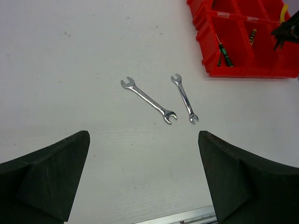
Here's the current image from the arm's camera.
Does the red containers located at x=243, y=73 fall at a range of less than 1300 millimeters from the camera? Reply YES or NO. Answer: YES
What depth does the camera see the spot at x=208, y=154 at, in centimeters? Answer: The depth is 12.6 centimeters.
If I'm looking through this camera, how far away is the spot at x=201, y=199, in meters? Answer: I'd estimate 0.428 meters.
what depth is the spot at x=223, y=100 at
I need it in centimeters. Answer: 54.1 centimeters, roughly.
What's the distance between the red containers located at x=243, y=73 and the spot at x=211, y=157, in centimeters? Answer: Approximately 52.0 centimeters.
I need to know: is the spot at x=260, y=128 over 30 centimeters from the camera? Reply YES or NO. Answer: YES
